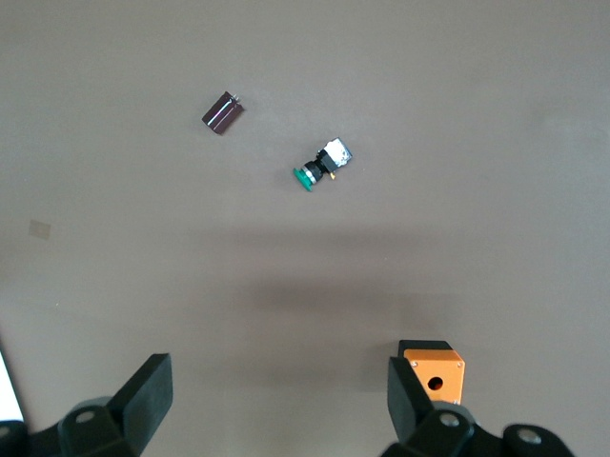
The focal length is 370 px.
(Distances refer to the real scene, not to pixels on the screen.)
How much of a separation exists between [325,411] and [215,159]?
42.7cm

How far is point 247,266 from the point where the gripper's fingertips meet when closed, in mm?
391

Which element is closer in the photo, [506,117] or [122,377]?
[506,117]

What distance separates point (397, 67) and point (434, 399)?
0.472 m

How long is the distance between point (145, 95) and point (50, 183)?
0.616ft

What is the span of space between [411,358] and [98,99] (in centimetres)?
57.0

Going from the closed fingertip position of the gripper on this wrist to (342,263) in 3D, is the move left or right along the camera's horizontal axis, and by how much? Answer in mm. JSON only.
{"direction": "right", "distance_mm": 63}

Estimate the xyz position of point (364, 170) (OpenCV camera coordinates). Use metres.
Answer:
(0.081, -0.084, 0.527)

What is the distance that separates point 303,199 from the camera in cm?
53.2

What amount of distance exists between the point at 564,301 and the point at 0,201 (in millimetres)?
854

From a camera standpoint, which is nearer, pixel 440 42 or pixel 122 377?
pixel 440 42

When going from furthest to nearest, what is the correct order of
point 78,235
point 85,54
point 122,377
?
point 122,377
point 78,235
point 85,54

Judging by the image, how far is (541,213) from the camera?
539 millimetres

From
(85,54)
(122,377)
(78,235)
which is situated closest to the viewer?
(85,54)

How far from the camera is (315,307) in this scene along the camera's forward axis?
559 mm

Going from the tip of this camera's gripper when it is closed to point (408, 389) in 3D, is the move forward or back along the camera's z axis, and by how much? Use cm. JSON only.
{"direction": "back", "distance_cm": 4.3}

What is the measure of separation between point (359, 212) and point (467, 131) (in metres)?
0.190

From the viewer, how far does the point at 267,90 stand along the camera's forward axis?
1.666ft

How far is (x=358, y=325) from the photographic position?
564mm

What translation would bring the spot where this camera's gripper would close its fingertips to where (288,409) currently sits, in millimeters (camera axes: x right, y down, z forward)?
(-20, 228, 422)

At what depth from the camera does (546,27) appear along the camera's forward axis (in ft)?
1.634

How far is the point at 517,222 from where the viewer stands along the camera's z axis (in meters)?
0.541

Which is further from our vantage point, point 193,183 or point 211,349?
point 211,349

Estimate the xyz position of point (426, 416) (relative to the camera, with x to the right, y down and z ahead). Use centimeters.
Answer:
(3.6, 5.6, 11.1)

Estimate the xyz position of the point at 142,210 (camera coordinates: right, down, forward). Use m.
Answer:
(-0.239, -0.028, 0.533)

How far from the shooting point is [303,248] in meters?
0.544

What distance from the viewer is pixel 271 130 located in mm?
517
